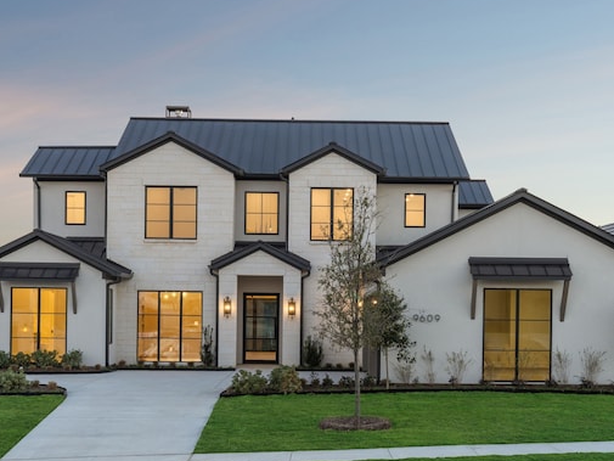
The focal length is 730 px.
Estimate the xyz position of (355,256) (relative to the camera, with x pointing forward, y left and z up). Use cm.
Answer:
(1614, -108, -56)

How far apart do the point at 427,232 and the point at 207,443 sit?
50.9 feet

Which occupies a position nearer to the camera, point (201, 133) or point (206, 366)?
point (206, 366)

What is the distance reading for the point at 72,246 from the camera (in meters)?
24.4

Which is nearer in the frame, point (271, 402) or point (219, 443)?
point (219, 443)

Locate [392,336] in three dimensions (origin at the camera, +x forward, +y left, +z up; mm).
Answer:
(19837, -2319, -2882)

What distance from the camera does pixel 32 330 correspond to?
2419 cm

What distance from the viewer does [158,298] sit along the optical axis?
2622cm

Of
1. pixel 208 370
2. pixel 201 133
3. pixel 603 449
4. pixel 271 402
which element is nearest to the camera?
pixel 603 449

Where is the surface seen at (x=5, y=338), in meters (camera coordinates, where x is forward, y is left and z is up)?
(24.09, 9.95, -3.57)

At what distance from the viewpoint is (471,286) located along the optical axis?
20.9 metres

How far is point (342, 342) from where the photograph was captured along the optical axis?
16.3 m

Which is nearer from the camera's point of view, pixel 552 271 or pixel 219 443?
pixel 219 443

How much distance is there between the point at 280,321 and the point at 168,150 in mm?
7376

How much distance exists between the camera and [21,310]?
79.6 ft

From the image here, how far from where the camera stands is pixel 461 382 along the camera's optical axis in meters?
20.8

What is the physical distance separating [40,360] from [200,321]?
5.47 m

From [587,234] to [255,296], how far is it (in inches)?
464

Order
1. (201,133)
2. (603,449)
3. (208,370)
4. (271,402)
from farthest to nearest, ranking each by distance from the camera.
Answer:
(201,133) → (208,370) → (271,402) → (603,449)

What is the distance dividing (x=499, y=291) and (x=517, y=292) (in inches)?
20.6

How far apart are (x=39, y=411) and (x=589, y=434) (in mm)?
12076

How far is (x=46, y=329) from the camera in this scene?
955 inches

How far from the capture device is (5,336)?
2410 cm
